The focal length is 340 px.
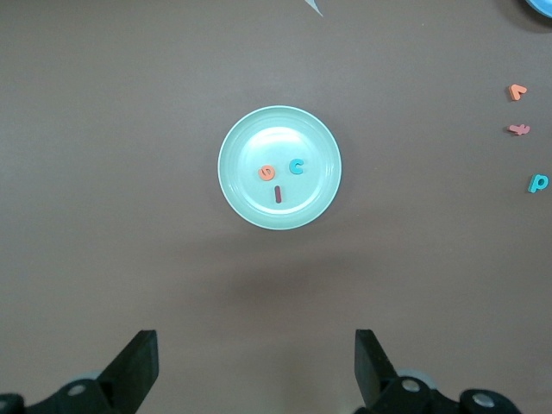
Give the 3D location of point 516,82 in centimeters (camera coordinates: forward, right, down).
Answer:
(53.8, 38.6, -20.9)

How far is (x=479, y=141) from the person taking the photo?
1.813 ft

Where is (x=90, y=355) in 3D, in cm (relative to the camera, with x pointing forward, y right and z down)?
(60.9, -34.5, 26.7)

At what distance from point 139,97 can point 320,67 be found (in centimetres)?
29.6

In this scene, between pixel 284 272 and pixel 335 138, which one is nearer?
pixel 335 138

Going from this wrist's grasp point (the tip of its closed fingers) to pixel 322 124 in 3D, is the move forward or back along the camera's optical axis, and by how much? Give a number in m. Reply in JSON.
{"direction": "forward", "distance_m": 0.354}

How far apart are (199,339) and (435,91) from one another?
1.928ft

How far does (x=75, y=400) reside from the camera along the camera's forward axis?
9.8 centimetres

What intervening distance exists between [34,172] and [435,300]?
2.385ft

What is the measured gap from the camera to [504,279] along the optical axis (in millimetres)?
591

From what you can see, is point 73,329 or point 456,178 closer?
point 456,178

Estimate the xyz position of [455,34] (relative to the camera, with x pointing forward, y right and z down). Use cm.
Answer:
(52.6, 28.1, -28.1)

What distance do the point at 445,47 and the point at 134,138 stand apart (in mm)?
525

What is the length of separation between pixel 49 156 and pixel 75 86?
124mm

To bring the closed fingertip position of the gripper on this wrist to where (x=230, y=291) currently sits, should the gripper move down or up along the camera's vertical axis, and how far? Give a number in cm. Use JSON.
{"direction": "down", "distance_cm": 8.0}

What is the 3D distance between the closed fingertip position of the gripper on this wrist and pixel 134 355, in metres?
0.059

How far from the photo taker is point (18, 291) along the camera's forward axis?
589 mm

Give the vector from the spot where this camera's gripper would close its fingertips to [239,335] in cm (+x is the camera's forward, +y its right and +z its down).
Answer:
(44.0, -6.1, 16.5)

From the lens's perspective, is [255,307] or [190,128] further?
[255,307]

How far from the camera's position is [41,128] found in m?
0.545

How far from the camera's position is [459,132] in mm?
550

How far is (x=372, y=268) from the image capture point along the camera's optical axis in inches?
23.08

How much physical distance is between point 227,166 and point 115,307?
0.328m

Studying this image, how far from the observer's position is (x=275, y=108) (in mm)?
517

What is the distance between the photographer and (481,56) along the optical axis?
20.93 inches
